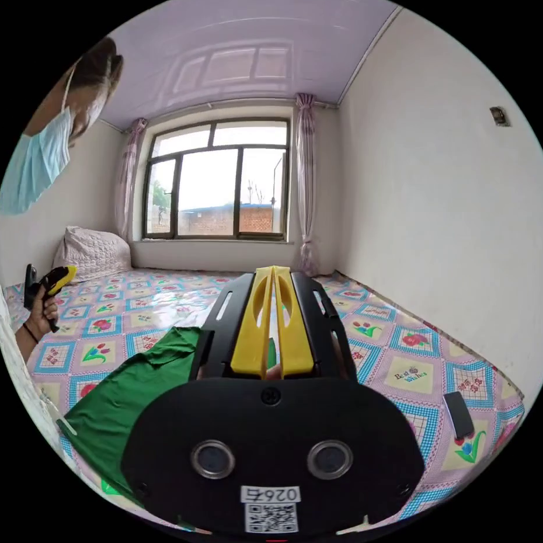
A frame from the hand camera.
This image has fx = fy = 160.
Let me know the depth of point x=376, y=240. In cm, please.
It's roughly 151.3 cm from the lens.
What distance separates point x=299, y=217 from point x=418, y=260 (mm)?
I'd say 1703 mm.
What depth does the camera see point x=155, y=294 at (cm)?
Depth: 145.4 cm.
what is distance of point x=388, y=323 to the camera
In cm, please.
Around 99.2 cm.
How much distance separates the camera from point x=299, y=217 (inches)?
91.4 in, roughly.
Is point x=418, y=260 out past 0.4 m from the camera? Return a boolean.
true
